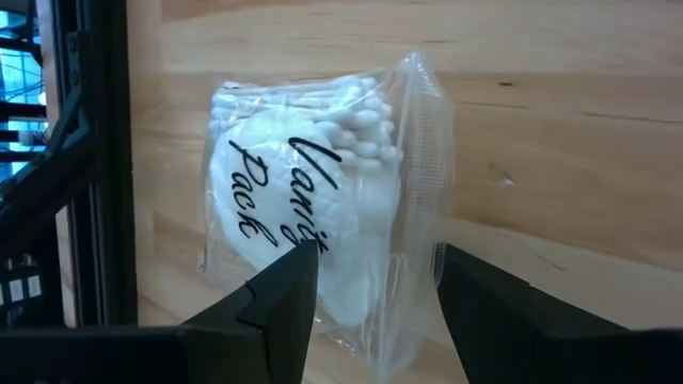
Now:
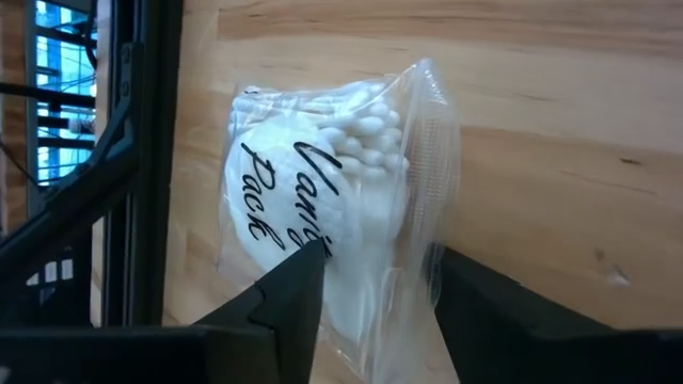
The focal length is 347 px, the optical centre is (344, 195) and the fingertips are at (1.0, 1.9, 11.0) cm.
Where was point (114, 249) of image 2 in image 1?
[81, 234]
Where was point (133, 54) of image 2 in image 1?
[80, 44]
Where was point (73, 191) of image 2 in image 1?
[30, 182]
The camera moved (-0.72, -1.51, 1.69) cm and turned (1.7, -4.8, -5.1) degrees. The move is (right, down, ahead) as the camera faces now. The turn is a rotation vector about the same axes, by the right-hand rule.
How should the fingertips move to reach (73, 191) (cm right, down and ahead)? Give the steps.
Match in image 1: (30, 182)
Lens distortion: small
Without the rotation = (30, 182) rotated by (-1.7, 4.8, 5.1) degrees = (81, 168)
Disparity in y = 168 - 191 = -23 px
Pixels from centre = 168 - 195 = -27 px
Depth = (focal length · move down - pixels from centre · move ahead) / disparity = (347 · (-1.51) - (-27) · 1.69) / (-23) = (-523.97 - (-45.63)) / (-23) = -478.34 / (-23) = 20.8 cm
Right of the camera ≈ -16.5 cm
Down from the camera ≈ -0.2 cm
Offset = (right, down, depth) - fingertips = (-16.5, -0.2, 20.8) - (1.0, 1.9, 11.0) = (-17.5, -2.1, 9.8) cm
Between the fingers? no
